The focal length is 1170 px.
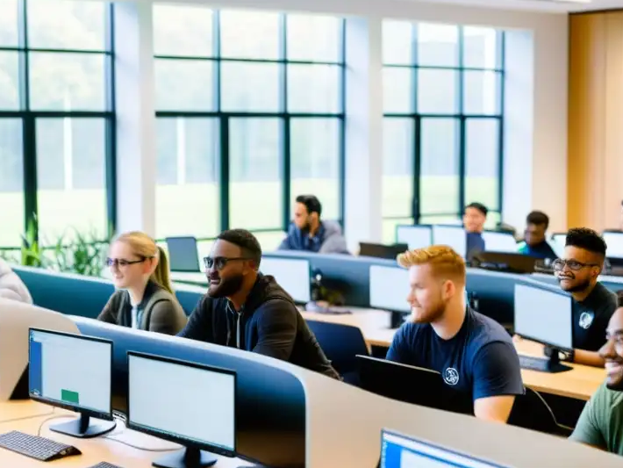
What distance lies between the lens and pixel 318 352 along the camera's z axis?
4191mm

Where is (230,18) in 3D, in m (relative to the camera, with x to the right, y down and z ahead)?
(-0.71, -1.89, 10.27)

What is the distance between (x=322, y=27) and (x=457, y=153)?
214 cm

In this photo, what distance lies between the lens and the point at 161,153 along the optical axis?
32.4ft

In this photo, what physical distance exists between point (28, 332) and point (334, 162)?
678 centimetres

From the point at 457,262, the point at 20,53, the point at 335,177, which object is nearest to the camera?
the point at 457,262

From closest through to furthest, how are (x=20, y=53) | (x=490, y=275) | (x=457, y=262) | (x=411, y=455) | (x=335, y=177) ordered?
(x=411, y=455) < (x=457, y=262) < (x=490, y=275) < (x=20, y=53) < (x=335, y=177)

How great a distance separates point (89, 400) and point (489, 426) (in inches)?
72.1

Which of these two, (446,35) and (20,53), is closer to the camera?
(20,53)

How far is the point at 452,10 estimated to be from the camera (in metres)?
11.4

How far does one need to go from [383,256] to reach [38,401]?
13.3ft

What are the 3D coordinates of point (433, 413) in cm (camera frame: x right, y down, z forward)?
(31, 45, 295)

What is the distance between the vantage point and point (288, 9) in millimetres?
10118

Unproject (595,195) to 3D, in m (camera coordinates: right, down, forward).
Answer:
(2.91, -0.40, 11.95)

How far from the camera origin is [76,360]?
4.14 meters

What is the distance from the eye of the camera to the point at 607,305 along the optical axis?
5.02 m

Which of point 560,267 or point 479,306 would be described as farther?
point 479,306

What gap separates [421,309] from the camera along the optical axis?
374cm

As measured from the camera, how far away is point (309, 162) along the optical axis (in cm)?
1098

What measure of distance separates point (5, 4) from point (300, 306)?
3517 mm

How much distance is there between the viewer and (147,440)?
402 centimetres

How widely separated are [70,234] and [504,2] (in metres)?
4.66

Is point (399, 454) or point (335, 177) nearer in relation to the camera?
point (399, 454)
